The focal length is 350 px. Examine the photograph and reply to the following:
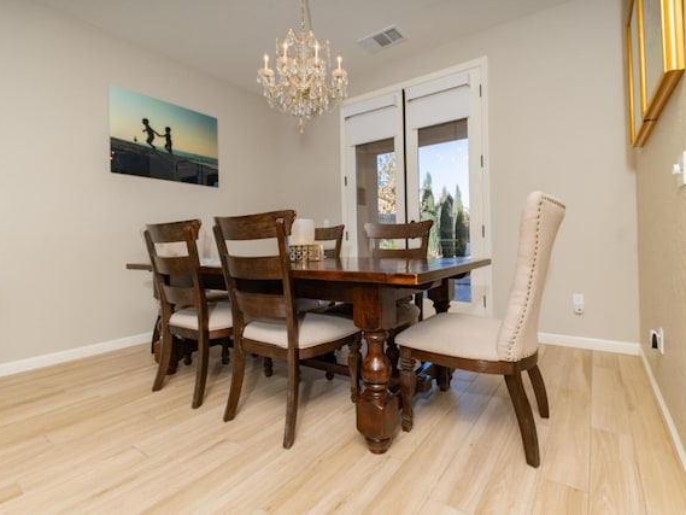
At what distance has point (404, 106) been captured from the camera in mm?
3516

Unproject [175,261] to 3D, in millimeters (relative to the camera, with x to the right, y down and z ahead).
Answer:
(-873, 19, 1879)

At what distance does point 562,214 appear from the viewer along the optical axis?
50.2 inches

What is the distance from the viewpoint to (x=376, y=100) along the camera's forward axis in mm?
3683

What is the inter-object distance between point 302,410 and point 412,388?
594 mm

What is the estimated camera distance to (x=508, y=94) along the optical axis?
9.58 feet

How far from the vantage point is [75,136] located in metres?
2.84

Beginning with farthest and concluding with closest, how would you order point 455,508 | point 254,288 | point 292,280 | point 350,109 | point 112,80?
point 350,109 > point 112,80 > point 254,288 > point 292,280 > point 455,508

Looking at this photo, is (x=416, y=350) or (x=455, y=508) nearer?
(x=455, y=508)

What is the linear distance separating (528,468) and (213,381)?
5.76ft

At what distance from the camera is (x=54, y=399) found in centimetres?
203

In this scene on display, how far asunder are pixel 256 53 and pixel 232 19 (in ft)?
1.68

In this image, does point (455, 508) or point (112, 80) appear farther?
point (112, 80)

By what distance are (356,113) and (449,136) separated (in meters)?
1.11

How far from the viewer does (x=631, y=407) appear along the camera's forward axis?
65.7 inches

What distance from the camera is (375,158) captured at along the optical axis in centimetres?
380

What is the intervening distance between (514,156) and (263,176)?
2803 mm

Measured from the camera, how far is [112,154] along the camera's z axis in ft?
9.95

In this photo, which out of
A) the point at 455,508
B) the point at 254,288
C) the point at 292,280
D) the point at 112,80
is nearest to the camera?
the point at 455,508

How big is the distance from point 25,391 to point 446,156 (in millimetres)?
3539

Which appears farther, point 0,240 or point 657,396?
point 0,240

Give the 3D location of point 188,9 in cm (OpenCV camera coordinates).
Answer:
(-118, -190, 275)

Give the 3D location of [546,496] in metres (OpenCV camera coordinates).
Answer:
(0.65, 0.77, 1.12)
